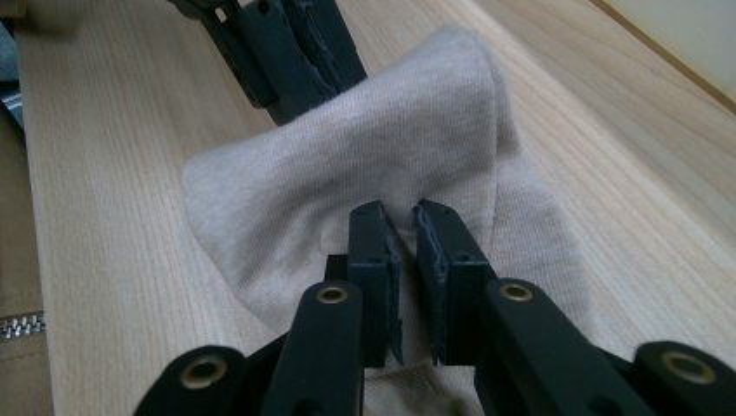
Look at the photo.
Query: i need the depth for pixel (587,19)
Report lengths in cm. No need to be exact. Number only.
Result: 16
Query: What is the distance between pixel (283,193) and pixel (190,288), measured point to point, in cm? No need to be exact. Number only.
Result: 6
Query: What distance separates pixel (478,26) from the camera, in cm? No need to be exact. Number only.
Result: 16
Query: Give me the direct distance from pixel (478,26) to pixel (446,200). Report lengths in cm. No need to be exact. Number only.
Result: 11
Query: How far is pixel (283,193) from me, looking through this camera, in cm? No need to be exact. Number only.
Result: 8
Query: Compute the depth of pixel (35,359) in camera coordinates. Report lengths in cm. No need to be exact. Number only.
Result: 12
